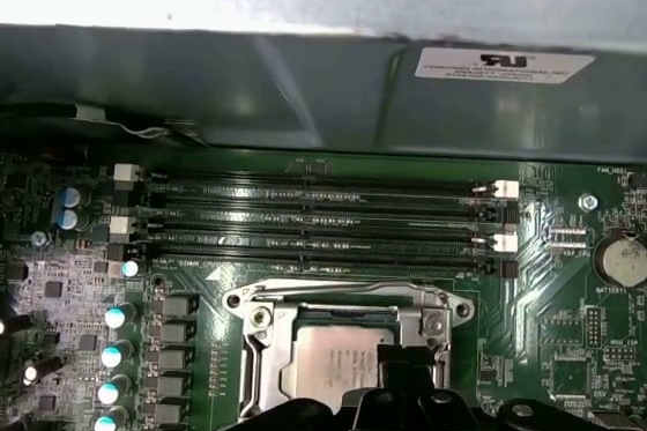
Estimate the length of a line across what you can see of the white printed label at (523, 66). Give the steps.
True size ≈ 3.0 cm
Opposite edges: (419, 61), (580, 69)
Size in pixels = √((580 − 419)² + (69 − 61)²) = 161 px
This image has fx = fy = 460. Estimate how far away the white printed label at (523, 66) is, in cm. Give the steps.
Depth = focal length × true size / size in pixels = 460 × 3.0 / 161 = 8.6 cm
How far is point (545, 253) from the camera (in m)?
0.191
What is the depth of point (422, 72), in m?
0.091
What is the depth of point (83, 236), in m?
0.189
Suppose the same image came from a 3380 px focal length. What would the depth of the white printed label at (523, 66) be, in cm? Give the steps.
Depth = focal length × true size / size in pixels = 3380 × 3.0 / 161 = 63.0 cm
